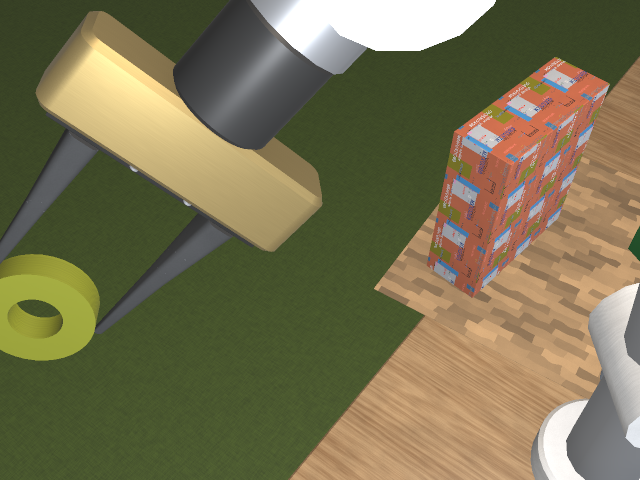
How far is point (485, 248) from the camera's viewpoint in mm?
749

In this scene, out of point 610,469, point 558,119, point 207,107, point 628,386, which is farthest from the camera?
point 558,119

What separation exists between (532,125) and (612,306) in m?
0.214

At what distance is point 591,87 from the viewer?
73.9cm

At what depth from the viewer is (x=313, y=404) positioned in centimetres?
146.1

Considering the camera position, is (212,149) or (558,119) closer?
(212,149)

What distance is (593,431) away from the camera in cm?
60.2

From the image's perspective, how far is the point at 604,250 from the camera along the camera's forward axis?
86.0cm

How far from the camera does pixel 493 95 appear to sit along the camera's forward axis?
2121 millimetres

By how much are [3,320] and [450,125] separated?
171.1 centimetres

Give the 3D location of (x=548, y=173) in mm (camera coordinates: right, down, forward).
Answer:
(233, -68, 760)

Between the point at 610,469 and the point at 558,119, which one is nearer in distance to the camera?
the point at 610,469

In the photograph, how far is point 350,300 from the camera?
1.630 meters

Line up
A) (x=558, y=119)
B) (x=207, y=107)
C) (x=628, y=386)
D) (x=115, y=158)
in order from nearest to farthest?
(x=207, y=107) → (x=115, y=158) → (x=628, y=386) → (x=558, y=119)

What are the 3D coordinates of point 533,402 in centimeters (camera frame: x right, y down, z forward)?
(20.8, 15.9, 72.8)

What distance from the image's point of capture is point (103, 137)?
37.0 cm

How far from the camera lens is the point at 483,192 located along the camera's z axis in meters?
0.707

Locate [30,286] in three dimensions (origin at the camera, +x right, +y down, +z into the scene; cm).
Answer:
(-16.9, 2.7, 43.4)

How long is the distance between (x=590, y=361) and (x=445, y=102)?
1.430m

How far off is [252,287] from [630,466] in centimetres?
112.4

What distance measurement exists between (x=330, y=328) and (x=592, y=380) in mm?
873

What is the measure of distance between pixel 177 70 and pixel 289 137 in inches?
63.96

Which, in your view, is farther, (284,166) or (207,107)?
(284,166)
